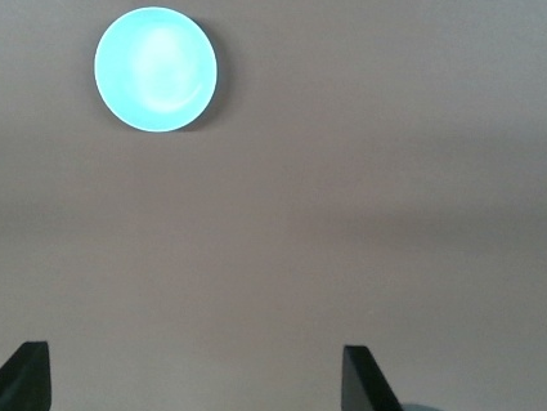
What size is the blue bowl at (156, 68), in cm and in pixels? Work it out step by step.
Real size ≈ 12.2 cm
Edges: (156, 7), (156, 132)
Apparent size = 132 - 7 = 125 px
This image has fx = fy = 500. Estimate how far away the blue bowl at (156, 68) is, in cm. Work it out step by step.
Depth = focal length × real size / apparent size = 500 × 12.2 / 125 = 48.8 cm
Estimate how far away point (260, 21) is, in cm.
51.0
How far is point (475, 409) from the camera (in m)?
0.614
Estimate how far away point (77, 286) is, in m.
0.598
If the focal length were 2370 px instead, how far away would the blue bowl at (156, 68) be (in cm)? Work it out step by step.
Depth = focal length × real size / apparent size = 2370 × 12.2 / 125 = 231.3 cm
